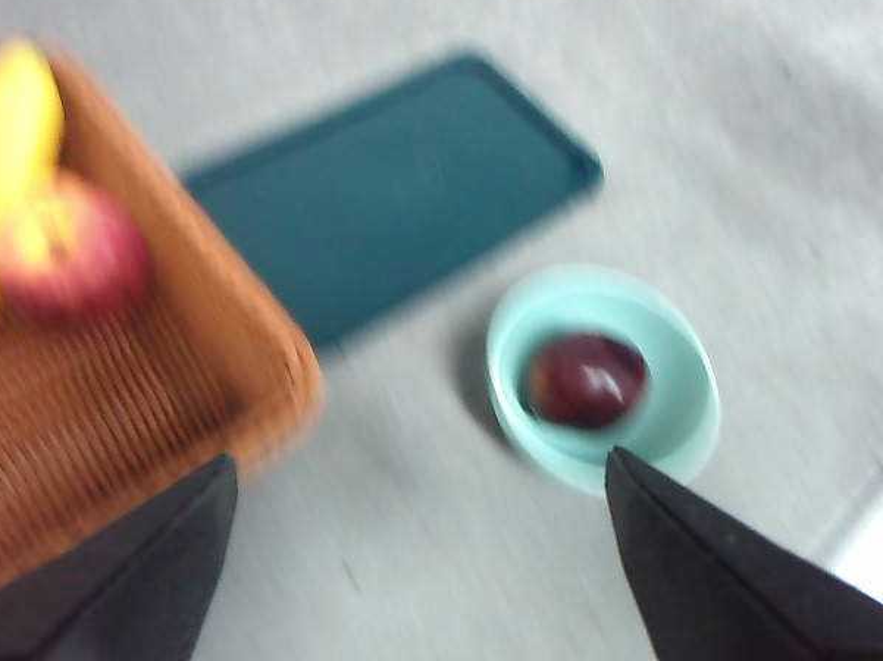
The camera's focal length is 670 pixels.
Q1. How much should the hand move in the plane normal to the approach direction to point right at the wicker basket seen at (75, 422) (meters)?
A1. Move 0.175 m to the left and 0.100 m down.

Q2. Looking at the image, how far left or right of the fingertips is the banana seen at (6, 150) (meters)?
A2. Something like 0.216 m to the left.

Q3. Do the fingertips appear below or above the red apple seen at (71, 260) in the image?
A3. In the image, the fingertips are below the red apple seen at (71, 260).

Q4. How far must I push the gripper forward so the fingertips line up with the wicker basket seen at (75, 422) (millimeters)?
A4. I'd say 190 mm.

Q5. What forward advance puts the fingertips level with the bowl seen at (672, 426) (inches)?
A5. 8.0 in in the pointing direction.

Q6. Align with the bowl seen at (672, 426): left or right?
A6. Right.

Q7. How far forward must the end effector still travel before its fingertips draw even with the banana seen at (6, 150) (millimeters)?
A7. 247 mm in the pointing direction.

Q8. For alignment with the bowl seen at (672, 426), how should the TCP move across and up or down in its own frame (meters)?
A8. Aligning the claw with the bowl seen at (672, 426) in the gripper's own frame takes 0.130 m to the right and 0.111 m down.

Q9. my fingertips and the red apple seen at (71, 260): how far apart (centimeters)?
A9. Close to 25.3 cm.

